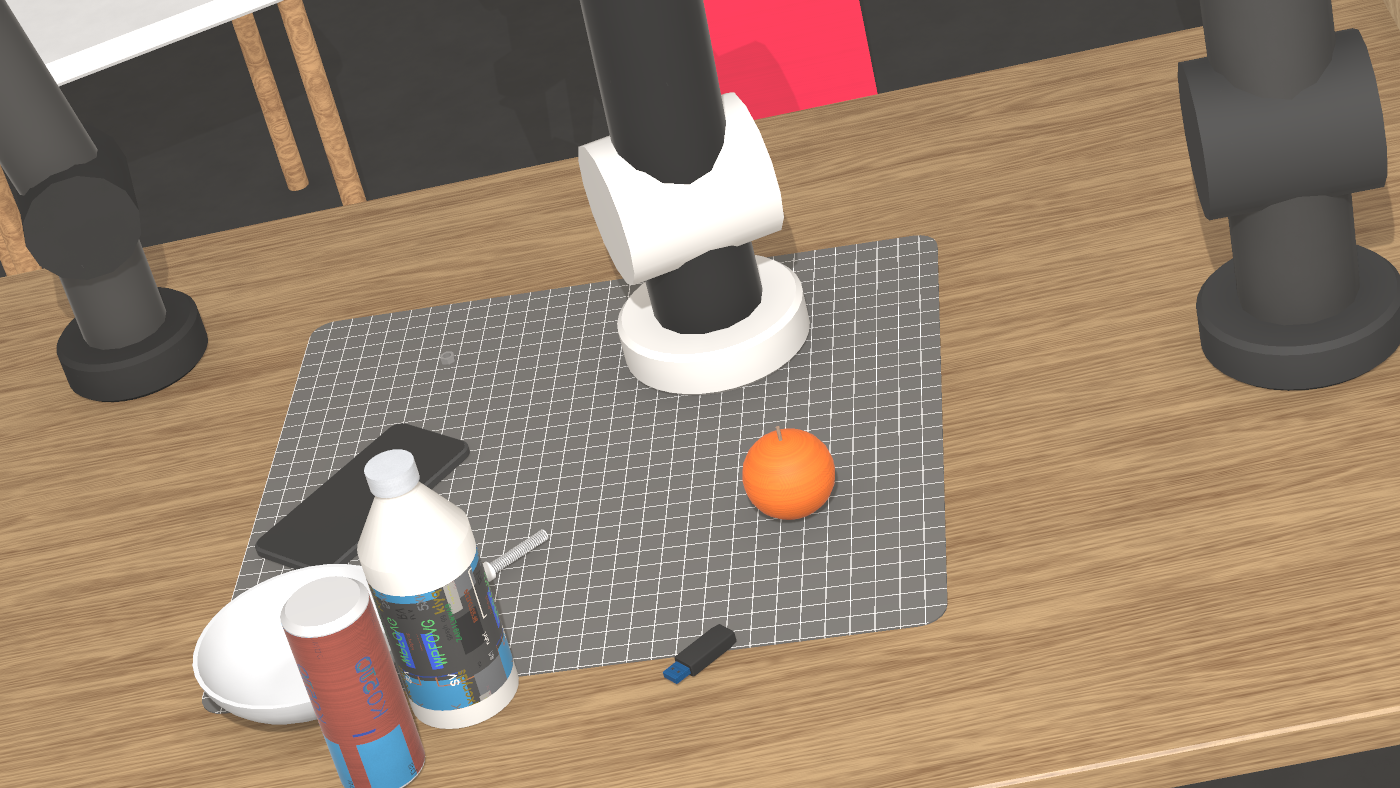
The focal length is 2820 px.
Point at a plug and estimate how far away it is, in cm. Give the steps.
Position in the image: (700, 653)
Edges: (668, 679), (731, 630)
Size in the image = sqrt((731 - 668)^2 + (679 - 630)^2) = 80 px
Physical size: about 5.0 cm
Distance from the camera = focal length * physical size / size in the image = 2820 * 5.0 / 80 = 176.2 cm
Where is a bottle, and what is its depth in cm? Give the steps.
Position in the image: (433, 599)
Edges: (376, 605), (483, 570)
Size in the image = sqrt((483 - 376)^2 + (605 - 570)^2) = 113 px
Physical size: about 6.7 cm
Distance from the camera = focal length * physical size / size in the image = 2820 * 6.7 / 113 = 167.2 cm
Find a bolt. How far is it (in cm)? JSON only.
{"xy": [514, 554], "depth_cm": 184.0}
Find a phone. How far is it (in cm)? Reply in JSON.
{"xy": [350, 500], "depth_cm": 193.0}
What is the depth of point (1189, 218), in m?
2.017
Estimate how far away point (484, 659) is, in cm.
170.2
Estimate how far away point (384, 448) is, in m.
1.973
